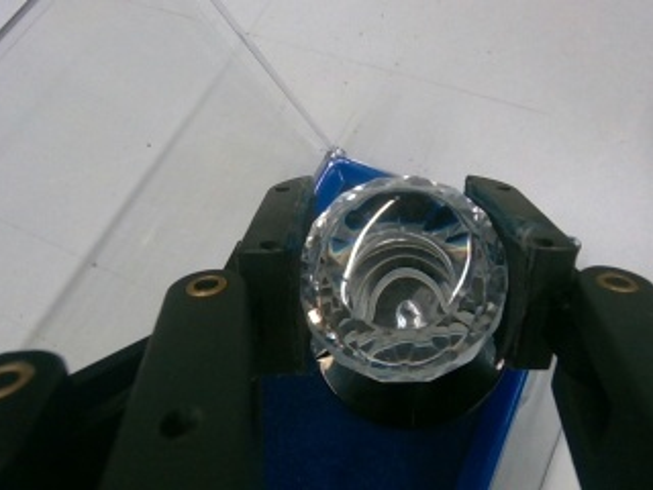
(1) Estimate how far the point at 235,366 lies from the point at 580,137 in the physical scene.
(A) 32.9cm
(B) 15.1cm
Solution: (B) 15.1cm
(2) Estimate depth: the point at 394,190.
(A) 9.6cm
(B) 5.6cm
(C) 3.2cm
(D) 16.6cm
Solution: (A) 9.6cm
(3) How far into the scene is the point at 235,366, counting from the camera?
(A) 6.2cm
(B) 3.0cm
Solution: (A) 6.2cm
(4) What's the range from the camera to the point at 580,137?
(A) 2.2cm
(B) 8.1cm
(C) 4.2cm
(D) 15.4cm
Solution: (D) 15.4cm
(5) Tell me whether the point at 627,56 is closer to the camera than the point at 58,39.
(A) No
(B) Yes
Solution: (B) Yes
